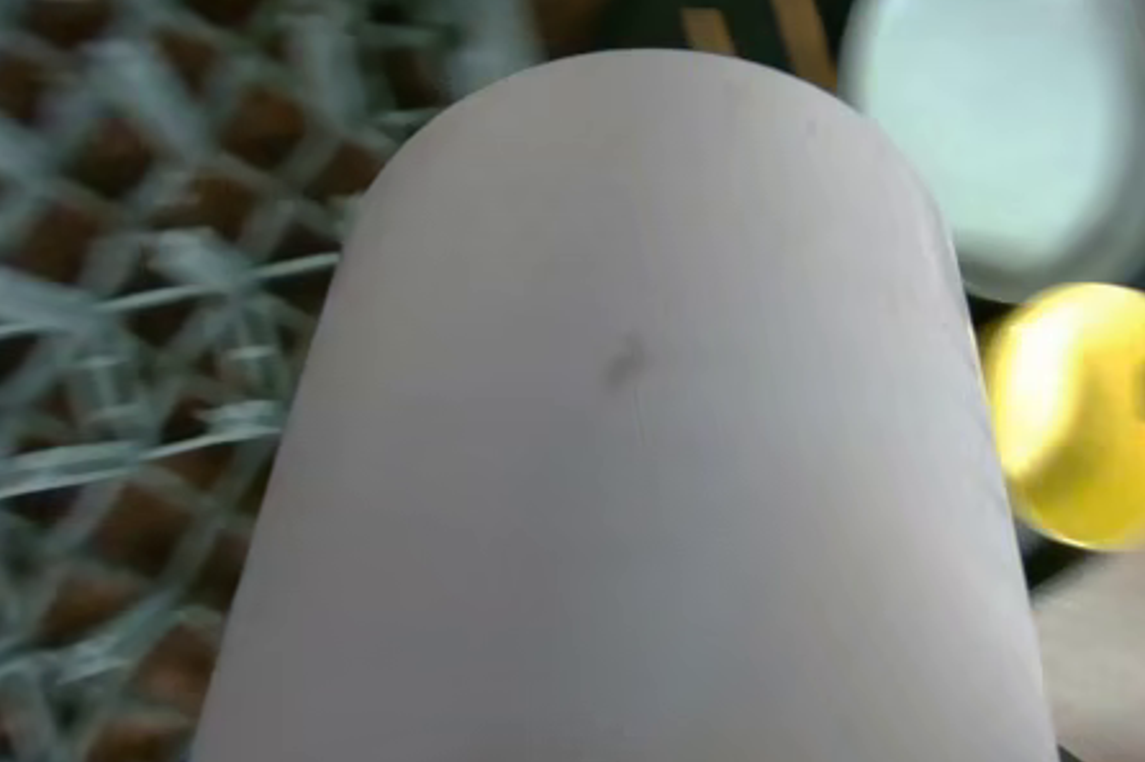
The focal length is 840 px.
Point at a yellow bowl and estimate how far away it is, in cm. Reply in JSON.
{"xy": [1107, 468], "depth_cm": 41.2}
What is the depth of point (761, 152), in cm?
6.8
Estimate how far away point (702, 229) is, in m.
0.06
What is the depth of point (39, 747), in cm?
29.5
